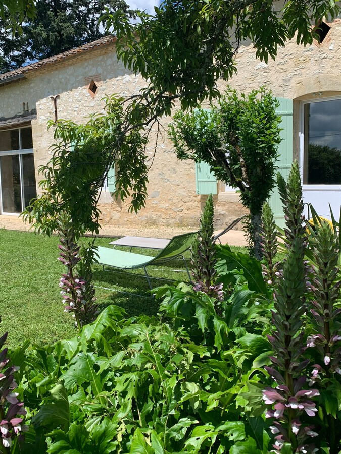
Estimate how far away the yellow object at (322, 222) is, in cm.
185.4
